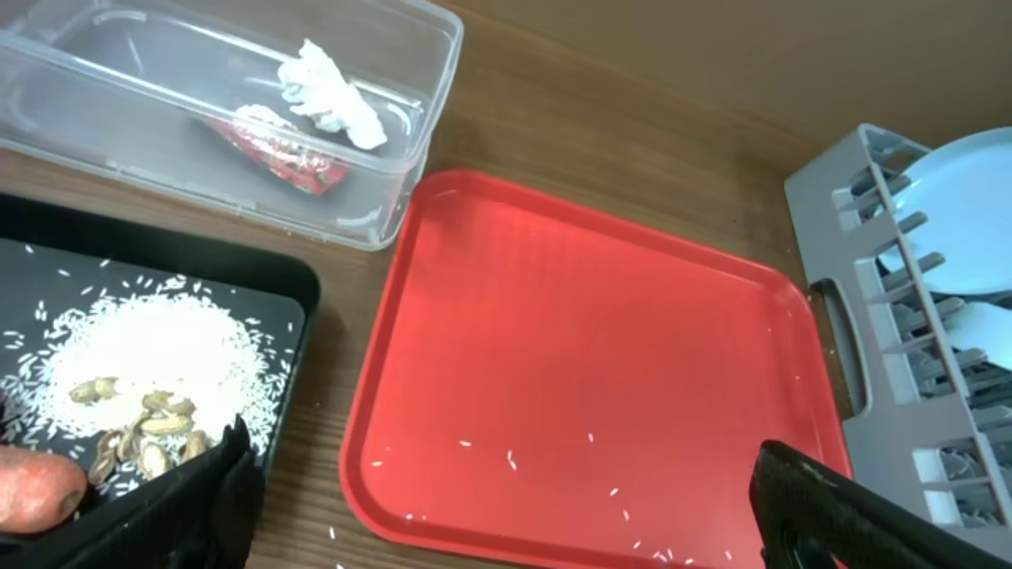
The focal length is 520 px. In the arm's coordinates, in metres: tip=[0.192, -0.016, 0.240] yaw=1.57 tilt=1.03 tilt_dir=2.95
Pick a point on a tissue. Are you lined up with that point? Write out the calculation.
Tissue: pixel (324, 97)
Where the gripper would land, going straight down: (371, 551)
Gap right in the image: about -0.088 m
Gap up in the image: about 0.326 m
Image right, in the arm's axes = (cos(yaw), sin(yaw)) = (cos(1.57), sin(1.57)) = (0.001, 1.000)
Image up, in the arm's axes = (-sin(yaw), cos(yaw)) = (-1.000, 0.001)
Move = gap right * image right + gap up * image up = -0.088 * (0.001, 1.000) + 0.326 * (-1.000, 0.001) = (-0.326, -0.088) m
Target = tip + move = (0.192, -0.016) + (-0.326, -0.088) = (-0.134, -0.104) m
Length of the move = sqrt((-0.326)^2 + (-0.088)^2) = 0.338 m
Lined up (within 0.02 m)? 0.338 >= 0.02, so no
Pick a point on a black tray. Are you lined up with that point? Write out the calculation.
Black tray: pixel (75, 237)
Where the gripper would land, going straight down: (371, 551)
Gap right in the image: about -0.210 m
Gap up in the image: about 0.168 m
Image right, in the arm's axes = (cos(yaw), sin(yaw)) = (cos(1.57), sin(1.57)) = (0.001, 1.000)
Image up, in the arm's axes = (-sin(yaw), cos(yaw)) = (-1.000, 0.001)
Move = gap right * image right + gap up * image up = -0.210 * (0.001, 1.000) + 0.168 * (-1.000, 0.001) = (-0.168, -0.210) m
Target = tip + move = (0.192, -0.016) + (-0.168, -0.210) = (0.024, -0.226) m
Length of the move = sqrt((-0.168)^2 + (-0.210)^2) = 0.269 m
Lined up (within 0.02 m)? 0.269 >= 0.02, so no
